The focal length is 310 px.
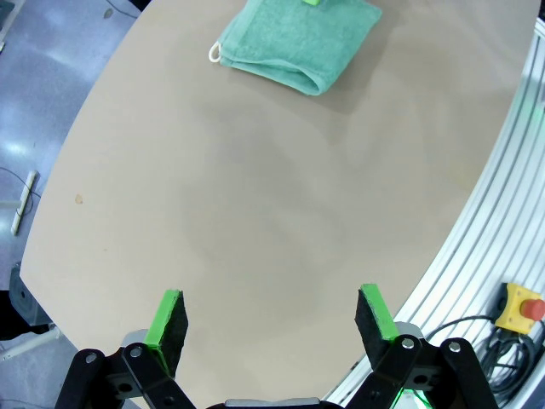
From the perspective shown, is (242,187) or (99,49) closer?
(242,187)

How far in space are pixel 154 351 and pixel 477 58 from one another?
49.7 cm

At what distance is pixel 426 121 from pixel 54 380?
2511 millimetres

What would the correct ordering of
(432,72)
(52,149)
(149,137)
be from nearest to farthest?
(432,72) < (149,137) < (52,149)

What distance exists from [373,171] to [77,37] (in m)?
2.130

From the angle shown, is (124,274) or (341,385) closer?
(124,274)

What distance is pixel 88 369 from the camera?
8.0cm

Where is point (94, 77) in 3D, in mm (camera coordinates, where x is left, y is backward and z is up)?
(1032, -1485, 770)

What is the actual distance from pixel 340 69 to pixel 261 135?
0.456ft

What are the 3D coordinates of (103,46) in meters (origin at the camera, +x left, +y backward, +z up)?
(1.010, -1.481, 0.982)

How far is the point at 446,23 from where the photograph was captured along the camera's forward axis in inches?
13.61

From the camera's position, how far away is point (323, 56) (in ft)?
1.248

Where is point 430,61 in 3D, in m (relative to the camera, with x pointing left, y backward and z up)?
(-0.220, -0.353, 0.204)

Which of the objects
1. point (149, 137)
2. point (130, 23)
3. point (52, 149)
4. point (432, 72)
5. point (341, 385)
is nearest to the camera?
point (432, 72)

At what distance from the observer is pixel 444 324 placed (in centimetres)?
47.3

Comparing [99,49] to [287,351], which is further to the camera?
[99,49]

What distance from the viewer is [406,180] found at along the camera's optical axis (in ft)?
1.188

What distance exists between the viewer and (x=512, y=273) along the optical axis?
44.8cm

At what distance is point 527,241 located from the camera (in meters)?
0.442

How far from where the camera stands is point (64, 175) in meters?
0.466

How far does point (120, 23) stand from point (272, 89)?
66.73 inches

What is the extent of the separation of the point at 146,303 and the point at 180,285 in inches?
2.73

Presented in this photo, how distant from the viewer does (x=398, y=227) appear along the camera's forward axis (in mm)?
364
